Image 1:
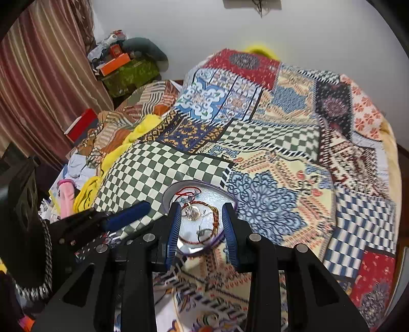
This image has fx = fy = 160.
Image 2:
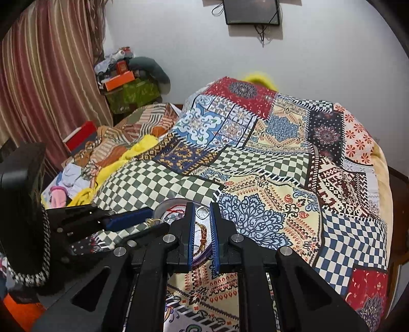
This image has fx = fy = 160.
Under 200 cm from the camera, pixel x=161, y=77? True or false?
true
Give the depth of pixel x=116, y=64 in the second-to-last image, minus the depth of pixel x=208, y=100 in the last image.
52.4 cm
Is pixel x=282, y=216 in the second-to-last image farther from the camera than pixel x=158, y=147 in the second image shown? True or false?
false
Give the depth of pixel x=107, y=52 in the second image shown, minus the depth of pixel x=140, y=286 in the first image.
126.6 cm
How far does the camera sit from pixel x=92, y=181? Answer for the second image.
approx. 57.0 cm
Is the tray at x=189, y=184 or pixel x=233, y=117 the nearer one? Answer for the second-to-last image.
the tray at x=189, y=184
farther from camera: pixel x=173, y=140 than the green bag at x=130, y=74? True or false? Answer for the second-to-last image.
false
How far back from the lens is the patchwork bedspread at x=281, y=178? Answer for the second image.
approx. 26.1 cm
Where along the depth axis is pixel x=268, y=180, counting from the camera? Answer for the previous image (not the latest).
approx. 21.9 cm
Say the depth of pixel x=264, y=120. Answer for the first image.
approx. 36.0 cm
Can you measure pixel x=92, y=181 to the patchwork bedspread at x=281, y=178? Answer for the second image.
approx. 70.6 cm
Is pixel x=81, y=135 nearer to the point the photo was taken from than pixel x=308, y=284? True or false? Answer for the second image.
false
